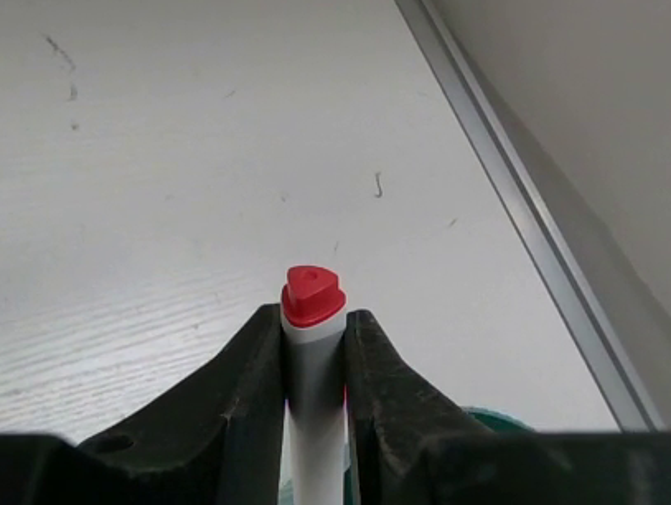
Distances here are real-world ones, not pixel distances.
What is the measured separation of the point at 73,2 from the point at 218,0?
91mm

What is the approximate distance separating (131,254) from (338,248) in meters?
0.116

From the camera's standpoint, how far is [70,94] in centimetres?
34.0

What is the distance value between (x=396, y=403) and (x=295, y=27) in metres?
0.390

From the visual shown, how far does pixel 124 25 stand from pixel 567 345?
1.107 feet

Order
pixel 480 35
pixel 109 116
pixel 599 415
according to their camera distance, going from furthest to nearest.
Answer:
pixel 480 35, pixel 599 415, pixel 109 116

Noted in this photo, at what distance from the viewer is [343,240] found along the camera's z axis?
0.376 meters

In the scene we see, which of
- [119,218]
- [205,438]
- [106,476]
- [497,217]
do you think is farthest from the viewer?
[497,217]

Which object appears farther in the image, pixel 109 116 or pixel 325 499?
pixel 109 116

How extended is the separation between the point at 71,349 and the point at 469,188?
0.273m

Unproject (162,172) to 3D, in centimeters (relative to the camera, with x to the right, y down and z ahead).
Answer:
(-9.2, -4.2, 34.3)

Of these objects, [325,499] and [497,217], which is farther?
[497,217]

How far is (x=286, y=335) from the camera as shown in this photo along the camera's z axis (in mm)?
126

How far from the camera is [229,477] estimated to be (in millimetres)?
68

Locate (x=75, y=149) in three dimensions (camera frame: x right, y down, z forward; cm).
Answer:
(-13.2, -5.2, 32.7)

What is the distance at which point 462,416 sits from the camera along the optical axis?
84 millimetres

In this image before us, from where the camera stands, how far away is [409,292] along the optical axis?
1.245ft

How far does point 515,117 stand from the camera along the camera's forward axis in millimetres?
523

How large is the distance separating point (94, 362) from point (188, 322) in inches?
1.85

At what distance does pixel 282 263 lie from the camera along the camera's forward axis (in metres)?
0.351

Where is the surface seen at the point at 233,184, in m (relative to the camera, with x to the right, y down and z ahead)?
(-0.057, -0.038, 0.360)

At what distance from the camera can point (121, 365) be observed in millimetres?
292

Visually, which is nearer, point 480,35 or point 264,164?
point 264,164
